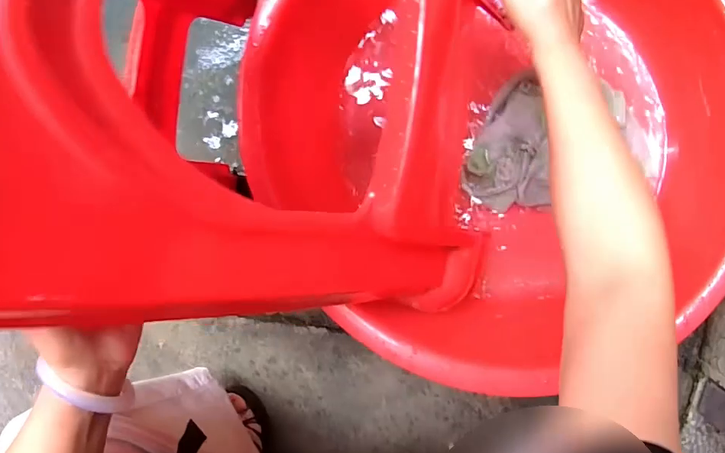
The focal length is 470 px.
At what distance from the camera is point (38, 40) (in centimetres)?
13.7

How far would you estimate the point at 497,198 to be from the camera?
59.6 cm

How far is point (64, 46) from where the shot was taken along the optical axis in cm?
14.9

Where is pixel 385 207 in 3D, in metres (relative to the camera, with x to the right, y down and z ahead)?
(0.017, -0.014, 0.336)

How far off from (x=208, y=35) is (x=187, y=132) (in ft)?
0.59

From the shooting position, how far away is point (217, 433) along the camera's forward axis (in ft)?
1.79

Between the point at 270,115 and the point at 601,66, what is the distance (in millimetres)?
457

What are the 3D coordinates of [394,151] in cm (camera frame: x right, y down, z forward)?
(2.3, -5.3, 32.8)

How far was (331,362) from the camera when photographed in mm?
656

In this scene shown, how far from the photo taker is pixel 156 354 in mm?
722

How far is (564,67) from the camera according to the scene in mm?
325

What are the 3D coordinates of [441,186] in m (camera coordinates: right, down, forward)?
(0.065, -0.033, 0.378)

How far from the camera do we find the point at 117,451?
35.6cm

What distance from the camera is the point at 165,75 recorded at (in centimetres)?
55.2

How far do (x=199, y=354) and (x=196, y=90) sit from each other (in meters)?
0.44
